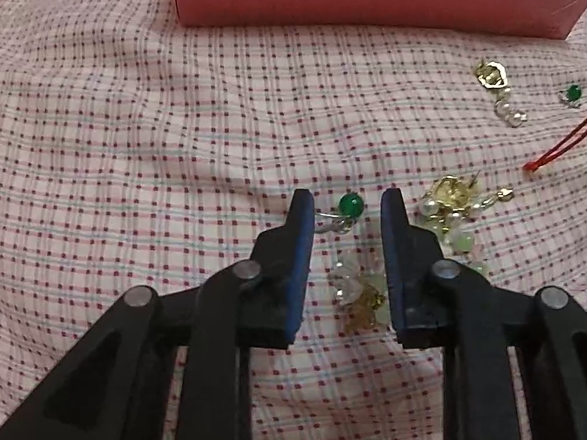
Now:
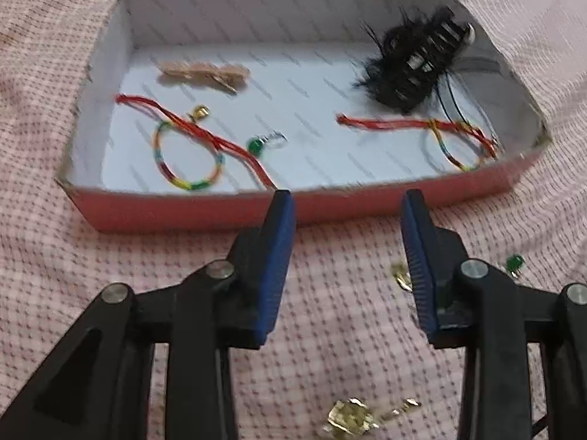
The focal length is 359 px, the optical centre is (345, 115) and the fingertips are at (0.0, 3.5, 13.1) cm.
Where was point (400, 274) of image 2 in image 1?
[480, 74]
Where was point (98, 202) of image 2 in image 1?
out of view
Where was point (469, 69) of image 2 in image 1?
out of view
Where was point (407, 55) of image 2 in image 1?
out of view
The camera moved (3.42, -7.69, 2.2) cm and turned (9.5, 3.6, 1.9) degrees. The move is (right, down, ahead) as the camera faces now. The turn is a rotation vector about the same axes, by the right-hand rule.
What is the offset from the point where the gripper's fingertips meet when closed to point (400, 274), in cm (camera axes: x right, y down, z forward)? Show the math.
Match in image 1: (480, 74)
Lens distortion: too large to triangulate
Depth by eye ~ 17.4 cm
Right of the camera ~ 2.9 cm
Down from the camera ~ 8.4 cm
From the fingertips = (right, down, depth) - fingertips = (2.9, 8.4, 17.4) - (0.0, 3.5, 13.1) = (2.9, 4.9, 4.3) cm
Would closing now pinch that exact spot? no
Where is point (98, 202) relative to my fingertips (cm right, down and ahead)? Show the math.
Match in image 1: out of view, so can't triangulate
Depth by eye ~ 12.7 cm
Right of the camera ~ -10.9 cm
Down from the camera ~ 3.9 cm
From the fingertips = (right, down, depth) - fingertips = (-10.9, 3.9, 12.7) - (0.0, 3.5, 13.1) = (-10.9, 0.4, -0.4) cm
Would closing now pinch that exact spot? no
